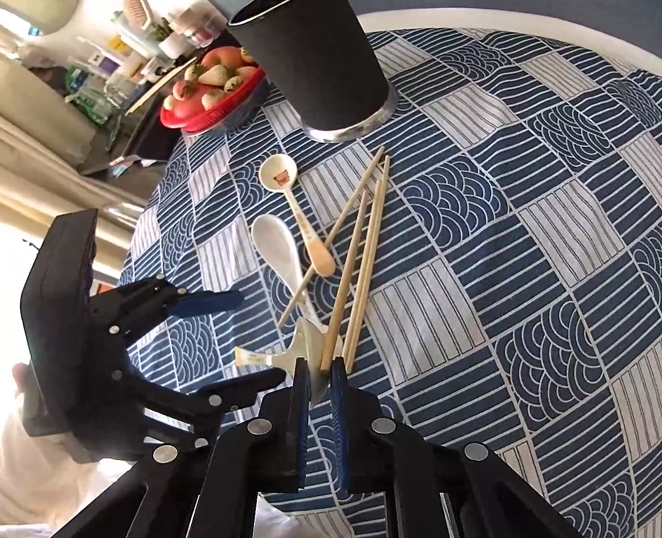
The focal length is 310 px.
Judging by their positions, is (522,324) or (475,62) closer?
(522,324)

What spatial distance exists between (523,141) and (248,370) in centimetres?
32.4

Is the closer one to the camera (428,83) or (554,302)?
(554,302)

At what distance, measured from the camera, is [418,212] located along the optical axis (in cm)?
23.9

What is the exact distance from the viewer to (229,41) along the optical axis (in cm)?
48.8

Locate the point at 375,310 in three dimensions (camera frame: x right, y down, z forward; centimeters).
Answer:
(3.3, 3.1, 22.8)

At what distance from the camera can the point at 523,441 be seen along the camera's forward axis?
0.489ft

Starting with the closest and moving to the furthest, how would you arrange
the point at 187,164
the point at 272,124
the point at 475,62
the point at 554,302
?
the point at 554,302, the point at 475,62, the point at 272,124, the point at 187,164

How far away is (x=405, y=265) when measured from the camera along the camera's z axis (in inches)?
9.02

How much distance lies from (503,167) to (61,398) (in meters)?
0.33

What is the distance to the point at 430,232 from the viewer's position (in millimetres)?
230

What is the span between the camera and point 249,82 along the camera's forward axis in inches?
12.68

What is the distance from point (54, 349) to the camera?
3.16 inches

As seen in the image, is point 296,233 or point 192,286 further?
point 192,286

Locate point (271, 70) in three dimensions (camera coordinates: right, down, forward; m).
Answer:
(-0.051, -0.182, 0.232)

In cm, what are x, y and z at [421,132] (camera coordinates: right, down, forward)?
(8.7, -13.1, 26.2)

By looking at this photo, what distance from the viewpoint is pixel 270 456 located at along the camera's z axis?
6.8 cm

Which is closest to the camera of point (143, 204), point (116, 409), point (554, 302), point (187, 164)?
point (116, 409)

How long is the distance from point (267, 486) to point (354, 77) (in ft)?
0.97

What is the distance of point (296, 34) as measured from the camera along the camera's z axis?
0.615 ft

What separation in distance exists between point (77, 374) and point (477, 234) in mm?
259

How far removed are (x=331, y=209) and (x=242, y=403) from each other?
183 mm
